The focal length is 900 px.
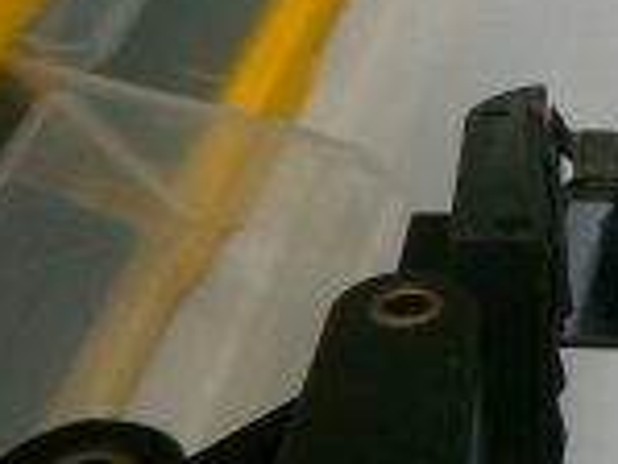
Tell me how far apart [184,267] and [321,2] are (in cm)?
9.3

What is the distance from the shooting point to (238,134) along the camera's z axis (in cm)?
19.2

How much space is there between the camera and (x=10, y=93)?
21.1 cm

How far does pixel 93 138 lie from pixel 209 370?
8.4 centimetres

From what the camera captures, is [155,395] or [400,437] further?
[155,395]

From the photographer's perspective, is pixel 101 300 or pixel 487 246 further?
pixel 101 300

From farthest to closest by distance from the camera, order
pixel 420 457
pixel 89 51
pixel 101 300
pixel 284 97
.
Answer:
1. pixel 284 97
2. pixel 101 300
3. pixel 89 51
4. pixel 420 457

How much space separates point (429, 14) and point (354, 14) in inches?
1.05

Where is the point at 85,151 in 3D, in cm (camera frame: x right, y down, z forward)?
(-5.2, -2.0, 23.4)

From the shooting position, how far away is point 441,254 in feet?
0.287

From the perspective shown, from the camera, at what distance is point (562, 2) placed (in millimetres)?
292

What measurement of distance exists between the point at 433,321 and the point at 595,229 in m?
0.026

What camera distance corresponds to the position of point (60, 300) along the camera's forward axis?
252 mm

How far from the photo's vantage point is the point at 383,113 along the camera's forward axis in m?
0.297

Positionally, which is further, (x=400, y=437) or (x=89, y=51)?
(x=89, y=51)

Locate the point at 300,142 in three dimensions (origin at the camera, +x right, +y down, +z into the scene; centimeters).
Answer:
(-0.1, -1.8, 18.2)

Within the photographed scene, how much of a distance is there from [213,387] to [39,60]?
0.113 meters

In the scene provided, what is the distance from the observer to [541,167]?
8.7 cm

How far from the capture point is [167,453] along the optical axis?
0.221 feet

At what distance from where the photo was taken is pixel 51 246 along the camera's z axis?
0.792 feet

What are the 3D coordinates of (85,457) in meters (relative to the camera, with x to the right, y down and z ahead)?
(-0.014, 0.015, 0.068)

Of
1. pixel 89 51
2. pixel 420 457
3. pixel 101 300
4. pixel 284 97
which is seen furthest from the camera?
pixel 284 97
